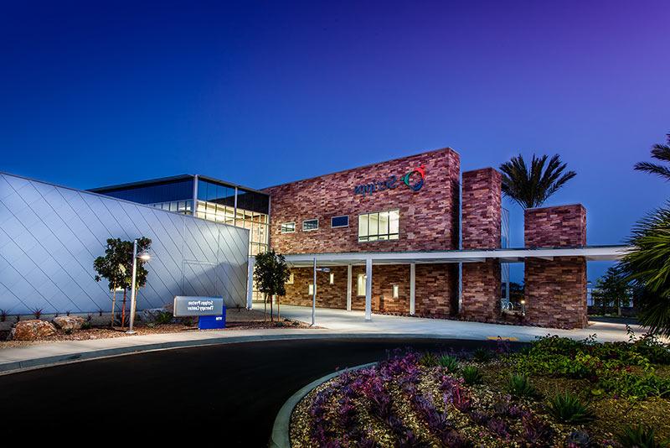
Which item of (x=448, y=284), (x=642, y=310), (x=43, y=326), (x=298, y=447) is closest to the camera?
(x=298, y=447)

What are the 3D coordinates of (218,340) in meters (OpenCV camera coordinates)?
(-3.68, 3.65, 13.95)

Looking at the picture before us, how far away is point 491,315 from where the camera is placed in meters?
23.4

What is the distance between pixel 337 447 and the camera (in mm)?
4207

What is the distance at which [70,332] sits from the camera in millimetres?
13977

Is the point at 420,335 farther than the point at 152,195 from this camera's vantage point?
No

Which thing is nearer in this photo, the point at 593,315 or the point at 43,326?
the point at 43,326

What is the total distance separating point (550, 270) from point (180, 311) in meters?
17.3

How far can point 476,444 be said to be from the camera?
437 cm

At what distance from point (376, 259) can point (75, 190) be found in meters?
14.9

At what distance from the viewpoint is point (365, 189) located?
2952cm

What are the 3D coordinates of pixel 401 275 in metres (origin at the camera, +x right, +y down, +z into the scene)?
(4.11, 3.18, 27.31)

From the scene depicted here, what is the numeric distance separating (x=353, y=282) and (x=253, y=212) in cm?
1061

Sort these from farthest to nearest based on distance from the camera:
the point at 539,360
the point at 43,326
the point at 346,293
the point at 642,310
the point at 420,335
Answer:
1. the point at 346,293
2. the point at 420,335
3. the point at 43,326
4. the point at 539,360
5. the point at 642,310

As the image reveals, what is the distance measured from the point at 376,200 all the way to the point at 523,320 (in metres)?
11.3

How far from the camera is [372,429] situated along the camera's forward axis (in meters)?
5.00

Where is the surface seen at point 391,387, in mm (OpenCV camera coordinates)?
(862, 2484, 6750)

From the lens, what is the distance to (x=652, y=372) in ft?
20.3

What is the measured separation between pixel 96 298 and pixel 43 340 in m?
5.27

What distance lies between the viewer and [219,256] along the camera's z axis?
2478 cm

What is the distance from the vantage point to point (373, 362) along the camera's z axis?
33.8ft

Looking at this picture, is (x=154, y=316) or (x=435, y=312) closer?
(x=154, y=316)

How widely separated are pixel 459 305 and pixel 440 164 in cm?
832
